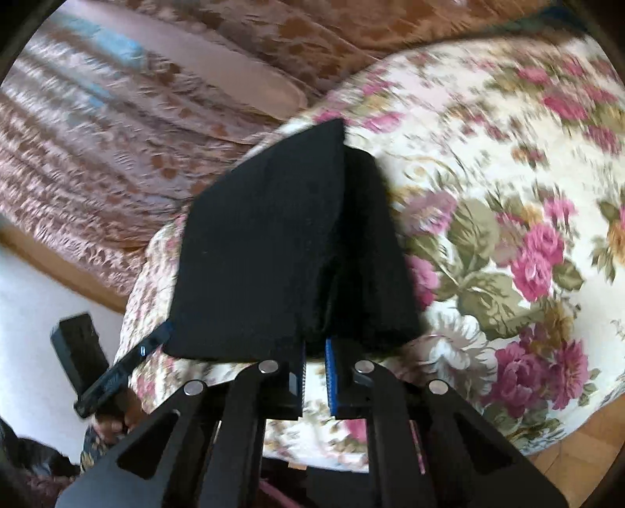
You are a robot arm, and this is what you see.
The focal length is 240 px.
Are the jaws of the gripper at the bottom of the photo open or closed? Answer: They are partly open, with a gap between the tips.
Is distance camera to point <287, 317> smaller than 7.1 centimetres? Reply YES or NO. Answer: NO
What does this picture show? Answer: A wide-angle view shows a gripper's dark jaws in front of a folded black cloth lying on a floral-patterned fabric surface, with patterned curtain-like fabric behind and another gripper-like device at the left.
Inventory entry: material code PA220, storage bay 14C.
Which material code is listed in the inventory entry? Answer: The material code listed is PA220.
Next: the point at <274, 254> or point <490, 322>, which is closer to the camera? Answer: point <490, 322>
